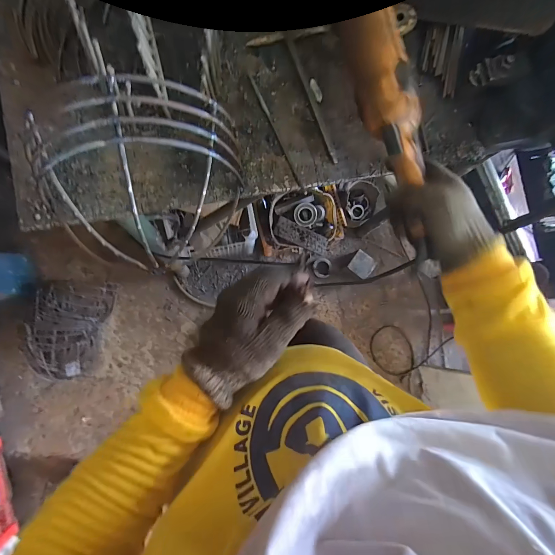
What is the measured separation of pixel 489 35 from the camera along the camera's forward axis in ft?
1.572

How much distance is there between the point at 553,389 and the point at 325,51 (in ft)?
1.721

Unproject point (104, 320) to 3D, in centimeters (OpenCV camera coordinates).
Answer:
(-67.9, 16.7, 118.0)

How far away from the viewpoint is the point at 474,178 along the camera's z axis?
138.3 cm

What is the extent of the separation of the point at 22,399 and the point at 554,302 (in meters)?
2.055

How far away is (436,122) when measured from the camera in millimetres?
472

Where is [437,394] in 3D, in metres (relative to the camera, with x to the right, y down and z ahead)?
(0.670, 0.487, 1.255)

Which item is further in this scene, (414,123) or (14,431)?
(14,431)

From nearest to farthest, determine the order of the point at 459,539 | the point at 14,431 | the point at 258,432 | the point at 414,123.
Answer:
the point at 459,539
the point at 258,432
the point at 414,123
the point at 14,431

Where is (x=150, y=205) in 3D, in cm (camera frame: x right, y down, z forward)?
(-16.7, -9.5, 39.4)

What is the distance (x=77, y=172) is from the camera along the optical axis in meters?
0.385

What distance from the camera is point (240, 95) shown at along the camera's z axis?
44.1 centimetres

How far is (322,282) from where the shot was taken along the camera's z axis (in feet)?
4.248

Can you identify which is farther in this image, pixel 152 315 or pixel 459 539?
pixel 152 315

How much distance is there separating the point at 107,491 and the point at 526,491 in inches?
12.01

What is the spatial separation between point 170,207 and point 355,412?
1.078 ft

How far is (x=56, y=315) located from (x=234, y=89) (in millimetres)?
1068

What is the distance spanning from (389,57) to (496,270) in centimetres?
25.4

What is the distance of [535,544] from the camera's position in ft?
0.451

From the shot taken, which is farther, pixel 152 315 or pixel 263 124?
pixel 152 315

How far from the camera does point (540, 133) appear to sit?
444 mm

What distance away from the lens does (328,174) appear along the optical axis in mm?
443

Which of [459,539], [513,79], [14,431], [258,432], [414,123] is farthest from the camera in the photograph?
[14,431]
